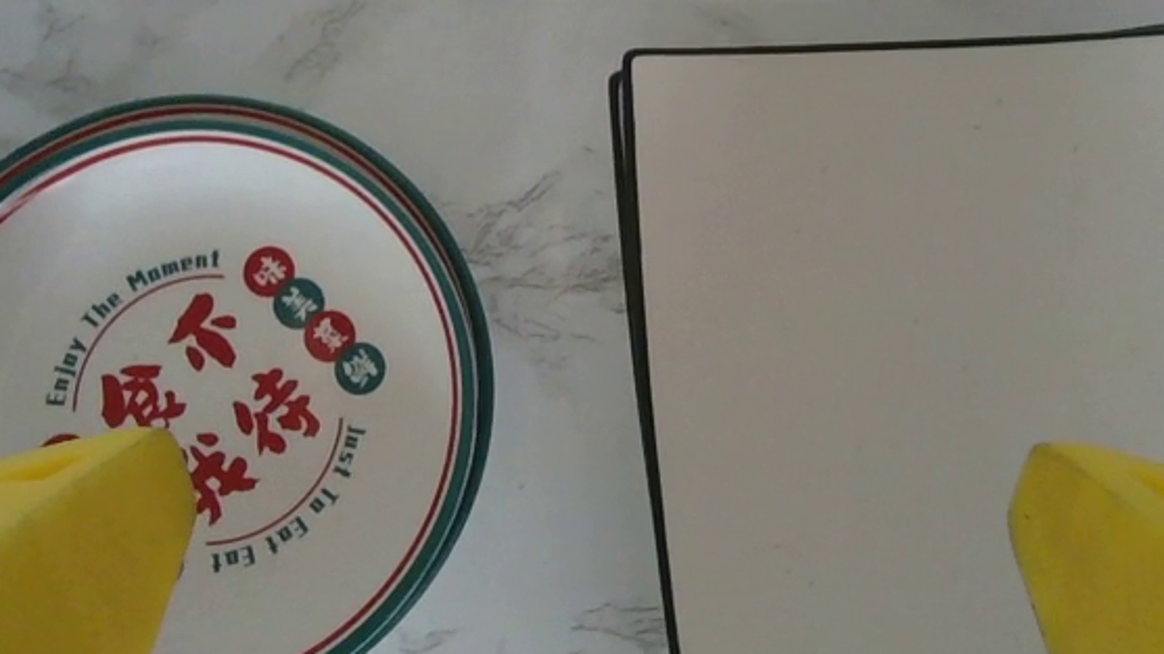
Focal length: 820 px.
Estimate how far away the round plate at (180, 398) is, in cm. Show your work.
True size ≈ 19.1 cm
Opposite edges: (29, 145), (402, 617)
Apparent size = √((402 − 29)² + (617 − 145)²) = 602 px
Distance = focal length × true size / apparent size = 820 × 19.1 / 602 = 26.0 cm
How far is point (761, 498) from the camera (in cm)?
27.1
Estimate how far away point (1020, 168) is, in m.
0.296
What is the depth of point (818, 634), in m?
0.262
